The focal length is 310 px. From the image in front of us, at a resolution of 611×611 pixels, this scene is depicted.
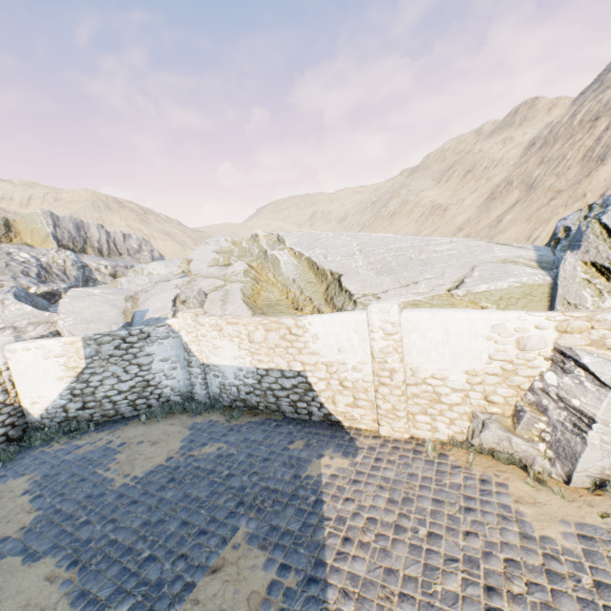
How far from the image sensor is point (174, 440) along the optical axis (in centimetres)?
849

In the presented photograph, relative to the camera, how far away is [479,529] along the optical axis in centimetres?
483

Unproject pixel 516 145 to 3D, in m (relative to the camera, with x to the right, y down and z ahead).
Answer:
(45.56, -34.61, 66.12)

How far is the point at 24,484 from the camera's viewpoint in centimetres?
748

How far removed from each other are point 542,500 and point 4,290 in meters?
21.6

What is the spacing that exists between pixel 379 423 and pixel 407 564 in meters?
3.17

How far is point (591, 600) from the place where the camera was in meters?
3.76

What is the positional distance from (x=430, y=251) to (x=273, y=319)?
648 centimetres

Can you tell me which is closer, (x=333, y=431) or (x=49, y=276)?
(x=333, y=431)

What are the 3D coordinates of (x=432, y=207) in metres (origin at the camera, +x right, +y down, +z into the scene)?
(26.63, -20.45, 63.84)

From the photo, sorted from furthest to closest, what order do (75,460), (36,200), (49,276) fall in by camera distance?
1. (36,200)
2. (49,276)
3. (75,460)

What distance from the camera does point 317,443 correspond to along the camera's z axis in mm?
7512

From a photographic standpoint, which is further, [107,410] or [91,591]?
[107,410]

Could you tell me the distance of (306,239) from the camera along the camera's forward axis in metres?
15.8

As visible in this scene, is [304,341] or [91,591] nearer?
[91,591]

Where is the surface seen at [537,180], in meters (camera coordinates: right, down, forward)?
(33.51, -17.96, 44.03)

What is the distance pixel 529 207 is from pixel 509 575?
4688 cm

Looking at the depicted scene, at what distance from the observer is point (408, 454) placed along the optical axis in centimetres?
669

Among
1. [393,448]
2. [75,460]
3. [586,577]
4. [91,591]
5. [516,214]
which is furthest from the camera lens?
[516,214]

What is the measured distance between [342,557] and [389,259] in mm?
9284

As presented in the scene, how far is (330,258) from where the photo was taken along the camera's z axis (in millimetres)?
13211

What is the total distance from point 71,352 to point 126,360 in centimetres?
164

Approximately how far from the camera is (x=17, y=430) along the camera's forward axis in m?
9.55
